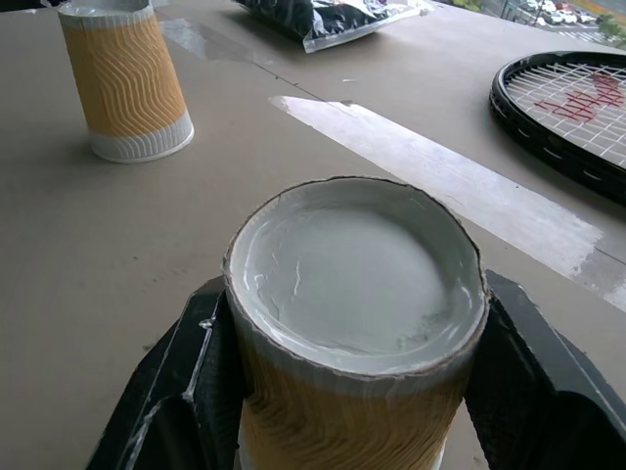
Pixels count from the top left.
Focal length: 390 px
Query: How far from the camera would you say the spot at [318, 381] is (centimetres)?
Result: Its depth is about 6.3 cm.
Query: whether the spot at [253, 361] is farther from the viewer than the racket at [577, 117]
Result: no
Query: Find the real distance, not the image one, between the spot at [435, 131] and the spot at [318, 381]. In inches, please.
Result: It's about 10.5 in.
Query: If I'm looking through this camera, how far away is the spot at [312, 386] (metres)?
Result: 0.064 m.
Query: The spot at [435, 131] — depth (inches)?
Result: 11.5 in, roughly.
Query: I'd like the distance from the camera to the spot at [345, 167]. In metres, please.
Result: About 0.252 m from the camera.
